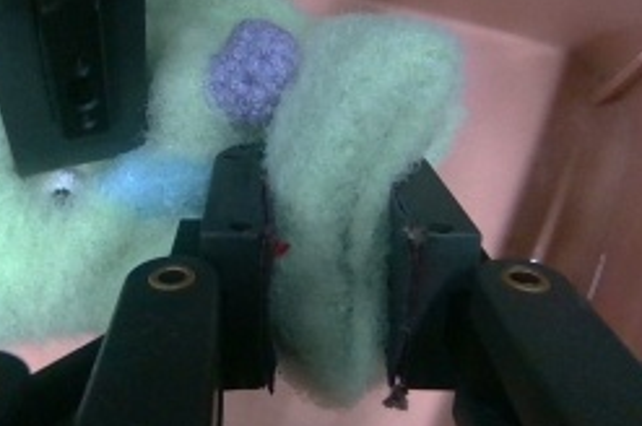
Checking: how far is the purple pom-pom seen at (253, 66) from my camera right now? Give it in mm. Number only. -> 97
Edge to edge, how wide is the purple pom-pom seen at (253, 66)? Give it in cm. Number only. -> 1.3
